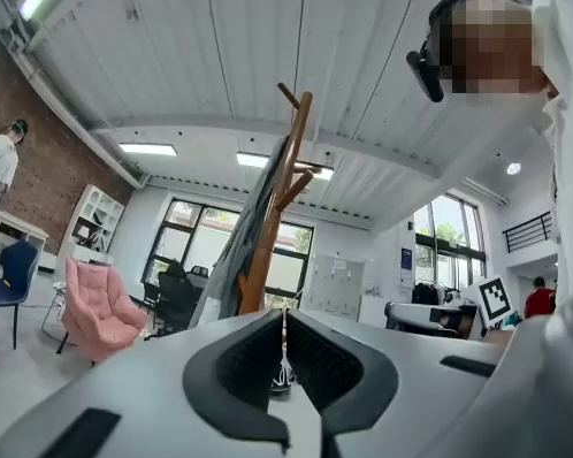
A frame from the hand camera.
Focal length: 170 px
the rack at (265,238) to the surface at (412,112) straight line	2.03 m
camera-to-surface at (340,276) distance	2.92 m
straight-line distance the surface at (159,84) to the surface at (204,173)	1.94 m
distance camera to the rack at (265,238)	0.31 m
